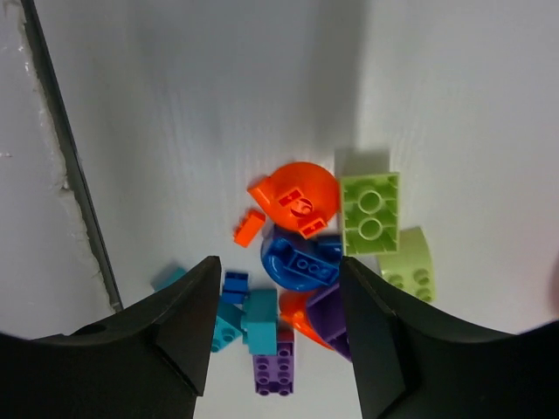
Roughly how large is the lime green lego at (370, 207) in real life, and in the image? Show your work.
Actual size ≈ 4.5 cm
Edge pixels: (369, 175), (372, 253)
Apparent size = √((372 − 369)² + (253 − 175)²) = 78 px
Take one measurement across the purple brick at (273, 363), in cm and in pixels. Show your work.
Actual size ≈ 3.1 cm
Edge pixels: (253, 363), (293, 363)
Apparent size = 293 − 253 = 40 px
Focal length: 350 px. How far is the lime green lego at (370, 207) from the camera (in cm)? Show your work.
Depth = focal length × actual size ÷ apparent size = 350 × 4.5 ÷ 78 = 20.2 cm
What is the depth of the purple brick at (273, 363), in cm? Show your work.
Depth = focal length × actual size ÷ apparent size = 350 × 3.1 ÷ 40 = 27.1 cm
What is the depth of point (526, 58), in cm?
17.0
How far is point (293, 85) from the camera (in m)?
0.179
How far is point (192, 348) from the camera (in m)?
0.102
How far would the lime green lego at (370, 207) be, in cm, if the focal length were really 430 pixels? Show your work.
Depth = focal length × actual size ÷ apparent size = 430 × 4.5 ÷ 78 = 24.8 cm
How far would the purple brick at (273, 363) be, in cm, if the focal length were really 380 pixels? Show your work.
Depth = focal length × actual size ÷ apparent size = 380 × 3.1 ÷ 40 = 29.4 cm
